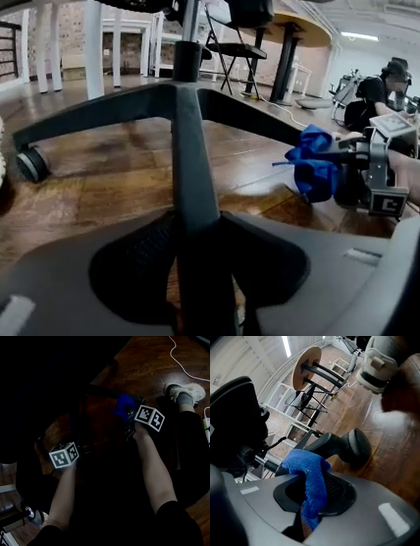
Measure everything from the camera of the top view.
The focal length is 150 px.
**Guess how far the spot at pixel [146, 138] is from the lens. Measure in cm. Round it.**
38 centimetres

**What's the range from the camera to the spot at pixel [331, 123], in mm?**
1087 millimetres

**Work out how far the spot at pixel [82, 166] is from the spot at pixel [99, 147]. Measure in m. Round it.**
0.08 metres

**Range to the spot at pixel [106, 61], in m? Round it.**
1.63 metres

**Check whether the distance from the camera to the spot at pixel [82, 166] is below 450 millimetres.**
Yes

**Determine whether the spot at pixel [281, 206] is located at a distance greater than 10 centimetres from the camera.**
Yes

